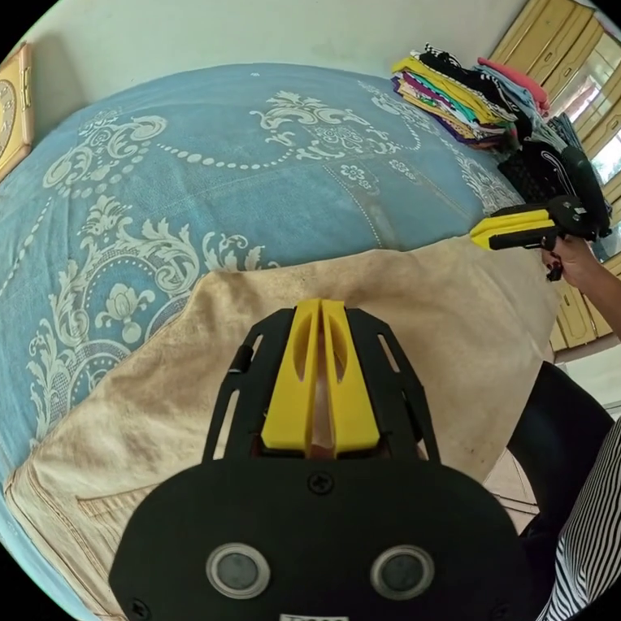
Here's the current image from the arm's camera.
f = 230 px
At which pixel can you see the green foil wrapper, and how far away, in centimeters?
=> I can't tell, because I don't see any green foil wrapper.
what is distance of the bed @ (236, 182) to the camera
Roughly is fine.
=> 42 centimeters
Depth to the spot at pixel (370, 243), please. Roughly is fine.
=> 44 centimeters
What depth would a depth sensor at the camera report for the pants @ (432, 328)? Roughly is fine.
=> 36 centimeters
